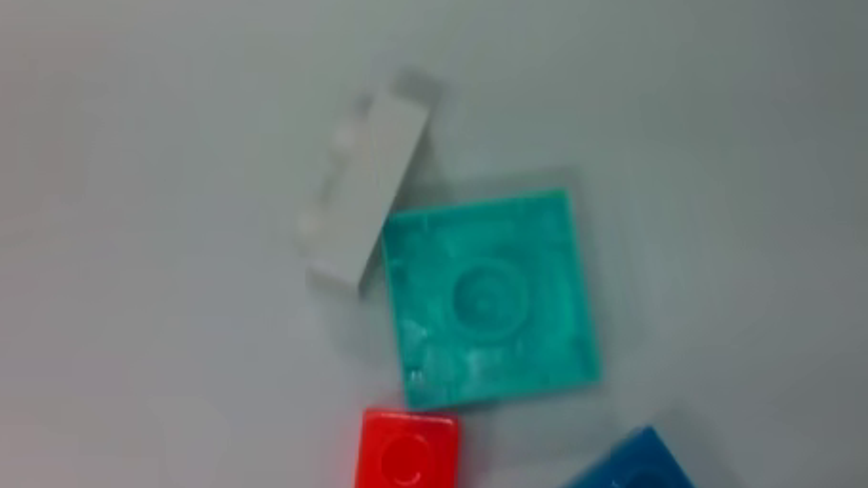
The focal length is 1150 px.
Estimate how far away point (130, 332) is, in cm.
18.9
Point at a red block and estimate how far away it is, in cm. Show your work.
Pixel: (409, 450)
Edge pixels: (359, 459), (457, 469)
Apparent size = sqrt((457 - 359)^2 + (469 - 459)^2) = 99 px
True size ≈ 1.5 cm
Depth = focal length * true size / apparent size = 1150 * 1.5 / 99 = 17.4 cm
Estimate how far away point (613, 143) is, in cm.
20.4
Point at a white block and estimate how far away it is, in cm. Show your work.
Pixel: (342, 231)
Edge pixels: (321, 278), (396, 96)
Apparent size = sqrt((396 - 321)^2 + (278 - 96)^2) = 197 px
True size ≈ 3.3 cm
Depth = focal length * true size / apparent size = 1150 * 3.3 / 197 = 19.3 cm
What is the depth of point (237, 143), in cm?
19.8
